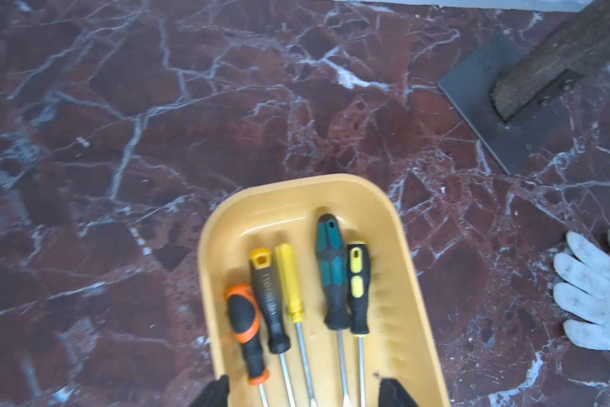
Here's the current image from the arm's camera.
If the teal-handled screwdriver at pixel (330, 244) is handed over to where the white work glove at pixel (603, 303) sits, which way does it travel in the image, right or left?
a. right
b. left
a. right
Someone behind the camera has a finger on the white work glove at pixel (603, 303). Should I tell them to slide it right or left to reach the orange-and-black screwdriver at pixel (241, 303)?
a. left
b. right
a. left
